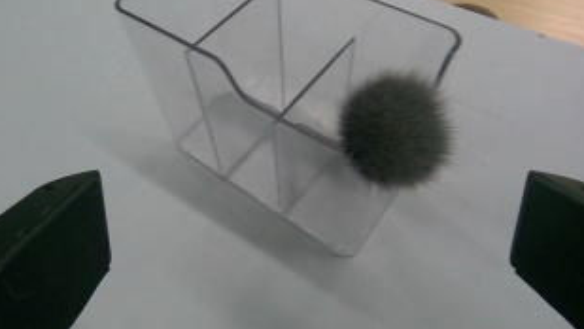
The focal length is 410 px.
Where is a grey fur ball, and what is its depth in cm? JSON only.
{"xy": [394, 120], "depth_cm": 9.2}
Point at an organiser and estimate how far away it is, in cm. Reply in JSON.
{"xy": [257, 38], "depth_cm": 19.4}
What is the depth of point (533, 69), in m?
0.271
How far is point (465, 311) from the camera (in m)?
0.191
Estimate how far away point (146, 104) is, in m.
0.277
